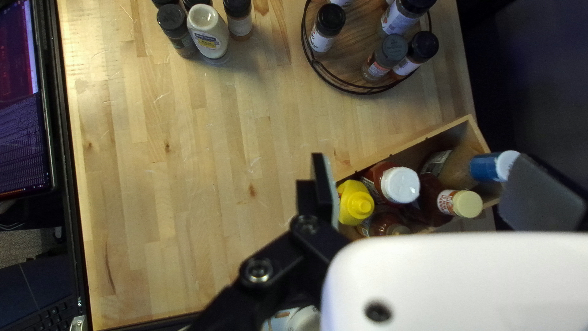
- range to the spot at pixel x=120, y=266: 56.8 centimeters
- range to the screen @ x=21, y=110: 58.0 centimeters
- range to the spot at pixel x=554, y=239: 8.8 centimeters
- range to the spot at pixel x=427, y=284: 7.6 centimeters
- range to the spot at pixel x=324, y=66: 59.6 centimeters
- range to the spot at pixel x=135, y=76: 58.9 centimeters
